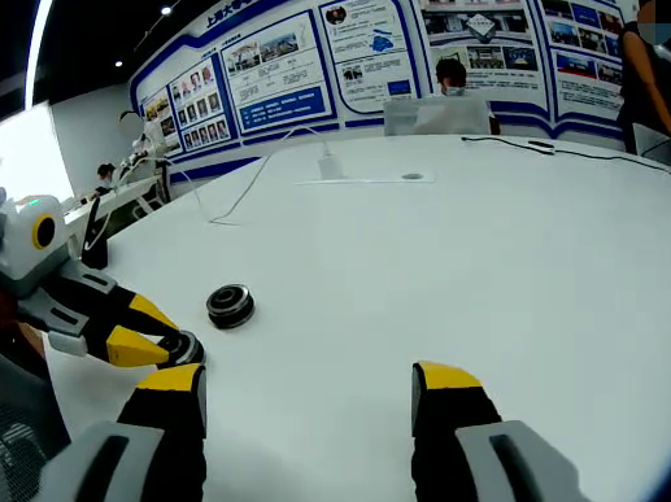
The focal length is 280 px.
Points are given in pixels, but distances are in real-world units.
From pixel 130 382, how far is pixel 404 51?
2.304 metres

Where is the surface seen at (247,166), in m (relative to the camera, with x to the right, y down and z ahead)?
(-0.333, -0.322, 0.973)

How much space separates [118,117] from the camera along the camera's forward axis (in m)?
2.869

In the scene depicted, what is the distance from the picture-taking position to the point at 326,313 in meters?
0.221

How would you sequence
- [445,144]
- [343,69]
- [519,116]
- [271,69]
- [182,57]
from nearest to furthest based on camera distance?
1. [445,144]
2. [519,116]
3. [343,69]
4. [271,69]
5. [182,57]

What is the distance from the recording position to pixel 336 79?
1.977 metres

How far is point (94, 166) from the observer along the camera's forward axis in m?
2.667

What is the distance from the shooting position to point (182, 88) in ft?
8.521

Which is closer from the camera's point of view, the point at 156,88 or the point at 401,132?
the point at 401,132

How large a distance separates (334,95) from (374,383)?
237.8cm

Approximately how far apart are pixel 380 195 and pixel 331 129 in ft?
6.827

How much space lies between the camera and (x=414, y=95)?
71.68 inches

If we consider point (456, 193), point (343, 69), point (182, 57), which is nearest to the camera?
point (456, 193)

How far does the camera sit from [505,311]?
18.0 cm

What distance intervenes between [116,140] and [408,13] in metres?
4.169

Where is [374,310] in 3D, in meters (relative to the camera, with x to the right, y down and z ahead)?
(0.031, 0.047, 0.214)

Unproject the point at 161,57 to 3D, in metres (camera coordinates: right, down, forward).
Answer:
(-2.248, -2.575, 2.409)

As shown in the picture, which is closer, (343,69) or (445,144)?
(445,144)

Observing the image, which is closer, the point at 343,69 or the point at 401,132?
the point at 401,132

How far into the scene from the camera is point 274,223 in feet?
1.347

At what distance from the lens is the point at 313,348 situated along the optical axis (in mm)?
189

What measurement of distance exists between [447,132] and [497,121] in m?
1.159

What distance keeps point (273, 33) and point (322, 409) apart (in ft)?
9.071
